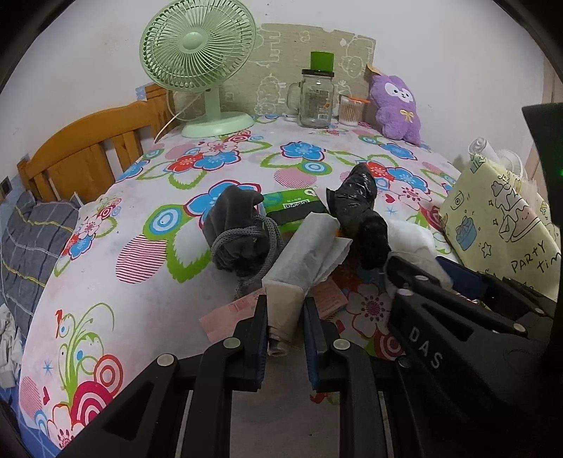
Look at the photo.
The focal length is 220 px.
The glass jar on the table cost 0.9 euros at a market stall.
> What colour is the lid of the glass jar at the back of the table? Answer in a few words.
Bright green
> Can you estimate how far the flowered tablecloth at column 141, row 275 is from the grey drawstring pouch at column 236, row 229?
Roughly 9.8 centimeters in a straight line.
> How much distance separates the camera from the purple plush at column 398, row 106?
It's roughly 40.1 centimeters from the lens.
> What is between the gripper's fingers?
A crumpled pale grey-white item
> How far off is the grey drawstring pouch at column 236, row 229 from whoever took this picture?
Depth: 13.5 centimeters.
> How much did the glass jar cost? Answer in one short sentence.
The glass jar cost 0.9 euros.
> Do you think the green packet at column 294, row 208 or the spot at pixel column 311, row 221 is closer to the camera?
The spot at pixel column 311, row 221 is closer.
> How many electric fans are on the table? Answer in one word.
One
